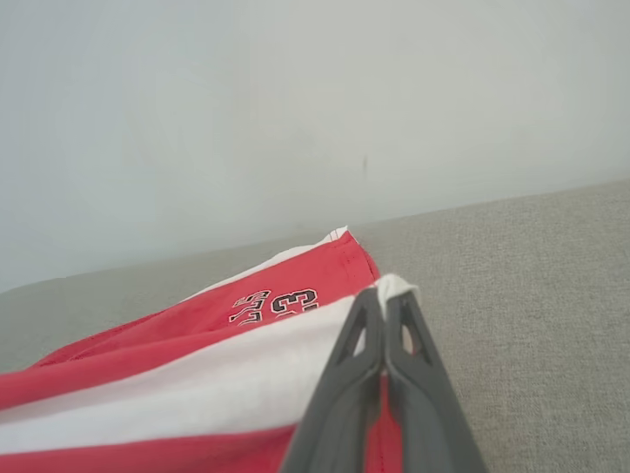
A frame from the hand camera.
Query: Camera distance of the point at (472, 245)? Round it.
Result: 30 centimetres
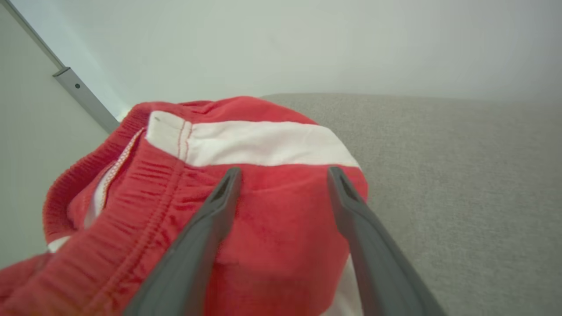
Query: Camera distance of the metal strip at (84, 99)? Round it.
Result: 58 centimetres
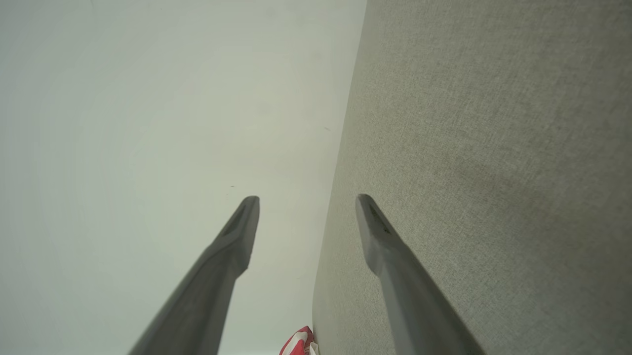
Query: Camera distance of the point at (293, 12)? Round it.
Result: 49 centimetres
